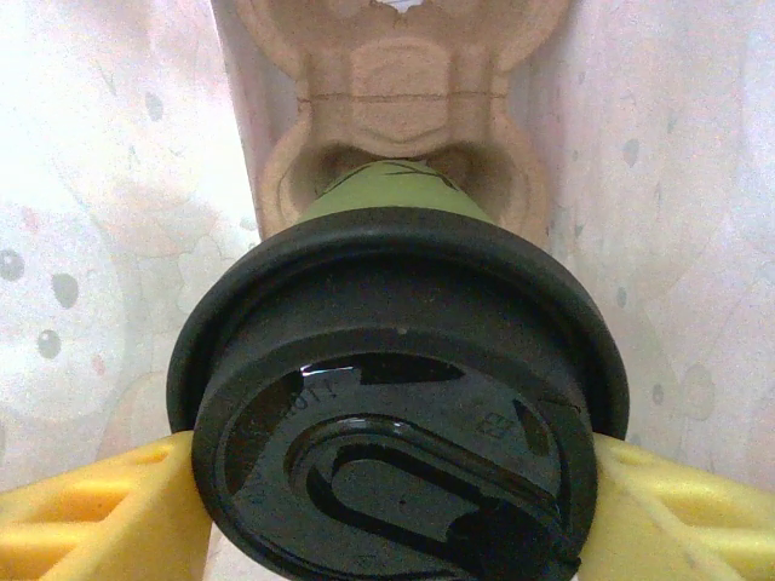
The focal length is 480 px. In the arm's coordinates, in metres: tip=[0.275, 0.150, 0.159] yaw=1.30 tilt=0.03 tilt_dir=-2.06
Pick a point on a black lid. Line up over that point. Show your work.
Black lid: pixel (400, 472)
Going straight down, the gripper lands at: (392, 460)
Offset right in the image ≈ 0.002 m
Offset up in the image ≈ 0.013 m, ignoring height (the point only appears below the landing spot because of the viewpoint)
Image right, in the arm's axes = (cos(yaw), sin(yaw)) = (cos(1.30), sin(1.30)) = (0.267, 0.964)
Image up, in the arm's axes = (-sin(yaw), cos(yaw)) = (-0.964, 0.267)
Move = offset right · image right + offset up · image up = 0.002 · (0.267, 0.964) + 0.013 · (-0.964, 0.267) = (-0.012, 0.005) m
Target = tip + move = (0.275, 0.150) + (-0.012, 0.005) = (0.263, 0.155) m
Length of the move = √((-0.012)² + 0.005²) = 0.013 m
Already lined up (within 0.02 m)? 0.013 < 0.02, so yes
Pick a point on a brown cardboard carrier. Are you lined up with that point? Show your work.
Brown cardboard carrier: pixel (400, 85)
Going straight down, the gripper lands at: (392, 460)
Offset right in the image ≈ 0.000 m
Offset up in the image ≈ 0.062 m
Image right, in the arm's axes = (cos(yaw), sin(yaw)) = (cos(1.30), sin(1.30)) = (0.267, 0.964)
Image up, in the arm's axes = (-sin(yaw), cos(yaw)) = (-0.964, 0.267)
Move = offset right · image right + offset up · image up = 0.000 · (0.267, 0.964) + 0.062 · (-0.964, 0.267) = (-0.060, 0.017) m
Target = tip + move = (0.275, 0.150) + (-0.060, 0.017) = (0.215, 0.167) m
Length of the move = √((-0.060)² + 0.017²) = 0.062 m
Lined up (within 0.02 m)? 0.062 ≥ 0.02, so no
